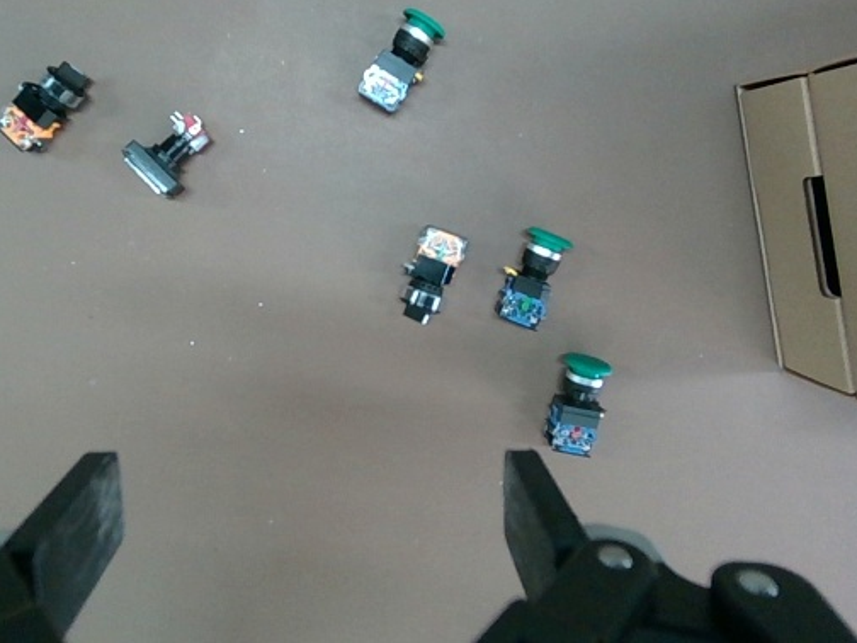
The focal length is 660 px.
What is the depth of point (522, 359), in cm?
54.9
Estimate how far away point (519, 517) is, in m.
0.135
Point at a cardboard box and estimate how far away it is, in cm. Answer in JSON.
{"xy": [818, 128], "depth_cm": 44.5}
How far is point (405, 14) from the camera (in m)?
0.514
